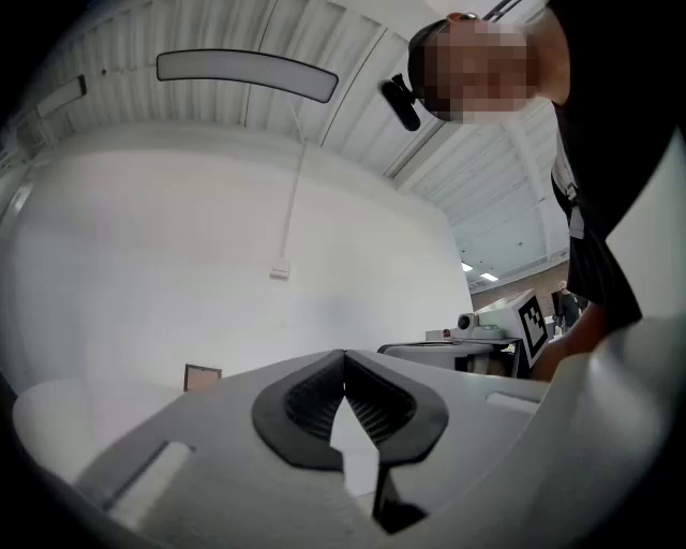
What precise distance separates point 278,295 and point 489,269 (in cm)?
643.2

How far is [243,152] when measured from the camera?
947 mm

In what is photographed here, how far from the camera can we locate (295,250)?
0.878 m

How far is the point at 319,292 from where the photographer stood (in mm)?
858

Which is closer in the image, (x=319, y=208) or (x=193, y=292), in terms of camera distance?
(x=193, y=292)

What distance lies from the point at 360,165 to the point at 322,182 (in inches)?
26.54

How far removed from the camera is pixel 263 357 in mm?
624

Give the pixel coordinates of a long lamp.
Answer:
(245,73)

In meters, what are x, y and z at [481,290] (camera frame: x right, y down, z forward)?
(5.236, 0.687, 5.026)

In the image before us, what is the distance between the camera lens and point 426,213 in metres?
1.835

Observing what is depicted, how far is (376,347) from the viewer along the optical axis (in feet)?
2.911

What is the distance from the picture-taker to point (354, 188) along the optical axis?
1331 mm

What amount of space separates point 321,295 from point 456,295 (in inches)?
58.44

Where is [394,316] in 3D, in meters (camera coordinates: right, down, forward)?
(0.342, 0.301, 1.032)

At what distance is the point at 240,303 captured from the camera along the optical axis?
0.660 m

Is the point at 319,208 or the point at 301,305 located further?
the point at 319,208

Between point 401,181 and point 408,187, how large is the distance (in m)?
0.104
